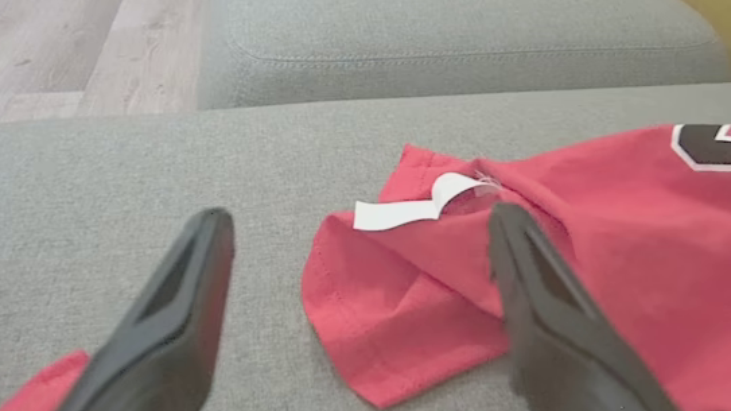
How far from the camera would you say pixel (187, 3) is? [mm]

1641

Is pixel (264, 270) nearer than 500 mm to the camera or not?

yes

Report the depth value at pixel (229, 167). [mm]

385

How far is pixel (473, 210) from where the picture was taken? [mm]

259

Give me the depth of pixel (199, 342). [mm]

82

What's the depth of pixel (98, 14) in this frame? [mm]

1557

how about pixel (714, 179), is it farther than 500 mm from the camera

no

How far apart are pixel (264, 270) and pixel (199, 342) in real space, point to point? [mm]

230

